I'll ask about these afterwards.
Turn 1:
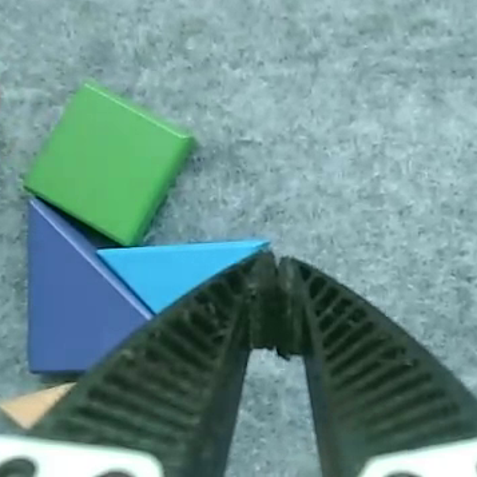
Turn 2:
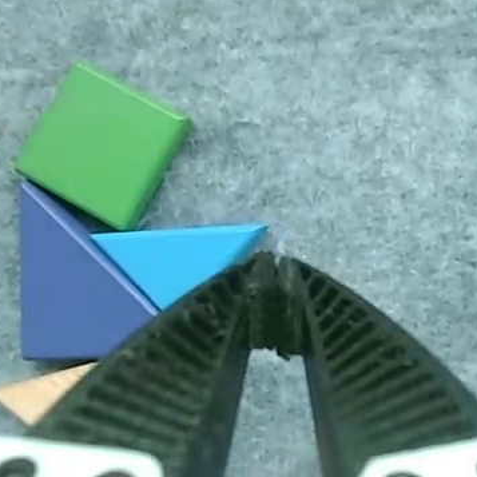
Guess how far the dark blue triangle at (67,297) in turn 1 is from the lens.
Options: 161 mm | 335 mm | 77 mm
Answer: 161 mm
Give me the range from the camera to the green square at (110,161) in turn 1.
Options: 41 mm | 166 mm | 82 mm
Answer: 166 mm
